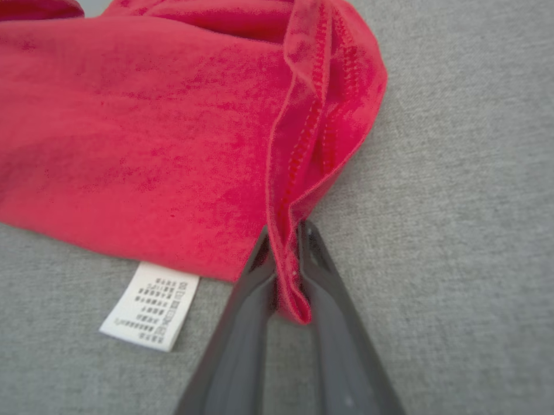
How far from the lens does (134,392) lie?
0.301 ft

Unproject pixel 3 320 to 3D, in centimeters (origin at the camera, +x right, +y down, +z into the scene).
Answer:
(-11.6, 4.8, 11.8)

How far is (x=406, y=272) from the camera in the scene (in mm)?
82

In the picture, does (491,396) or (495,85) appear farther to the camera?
(495,85)

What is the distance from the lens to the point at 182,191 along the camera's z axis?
112mm

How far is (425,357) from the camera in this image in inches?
2.88

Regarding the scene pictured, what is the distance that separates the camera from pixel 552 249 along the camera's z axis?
0.074m

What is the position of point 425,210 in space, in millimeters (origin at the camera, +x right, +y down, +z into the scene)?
(45, 1, 87)

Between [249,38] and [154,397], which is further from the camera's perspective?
[249,38]

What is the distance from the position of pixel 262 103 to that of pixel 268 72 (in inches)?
0.55

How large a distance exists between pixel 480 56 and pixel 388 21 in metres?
0.045

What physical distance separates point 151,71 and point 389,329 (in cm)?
13.8

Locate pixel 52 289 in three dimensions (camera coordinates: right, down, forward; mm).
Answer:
(-92, 34, 116)

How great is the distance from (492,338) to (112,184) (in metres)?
0.138

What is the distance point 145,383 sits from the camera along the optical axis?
9.2cm

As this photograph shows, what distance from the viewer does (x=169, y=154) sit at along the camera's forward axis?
4.66 inches

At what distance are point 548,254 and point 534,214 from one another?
1.1 centimetres

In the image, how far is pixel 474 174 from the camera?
87 mm

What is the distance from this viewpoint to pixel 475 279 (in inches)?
3.00

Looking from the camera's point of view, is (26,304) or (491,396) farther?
(26,304)

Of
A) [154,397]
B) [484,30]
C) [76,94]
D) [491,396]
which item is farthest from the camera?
[76,94]

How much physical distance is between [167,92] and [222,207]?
0.203ft

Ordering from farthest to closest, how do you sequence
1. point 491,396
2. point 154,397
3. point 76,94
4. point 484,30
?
point 76,94 → point 484,30 → point 154,397 → point 491,396
